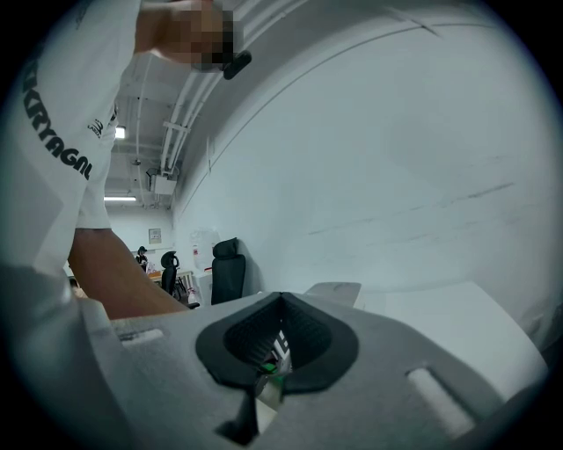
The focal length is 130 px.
### Compare the depth of pixel (x=227, y=213) and pixel (x=206, y=185). Which is farther?
Options: pixel (x=206, y=185) | pixel (x=227, y=213)
pixel (x=206, y=185)

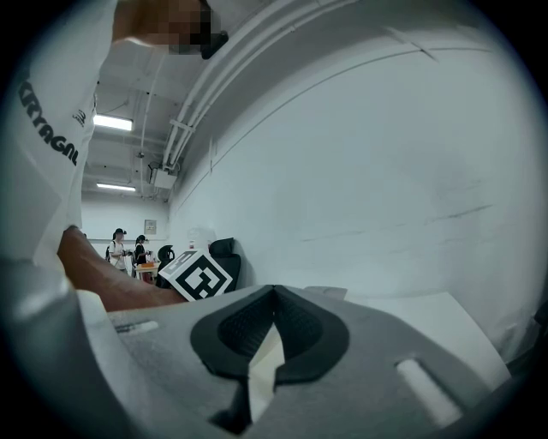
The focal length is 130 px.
### Compare the depth of pixel (x=270, y=172) and pixel (x=164, y=218). Which is farther?
Options: pixel (x=164, y=218) | pixel (x=270, y=172)
pixel (x=164, y=218)

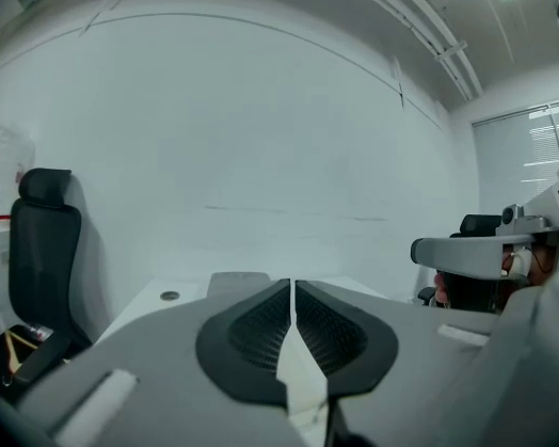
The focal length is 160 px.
### Compare the depth of pixel (x=406, y=187) and pixel (x=176, y=286). Which is farther?
Options: pixel (x=176, y=286) | pixel (x=406, y=187)
pixel (x=406, y=187)

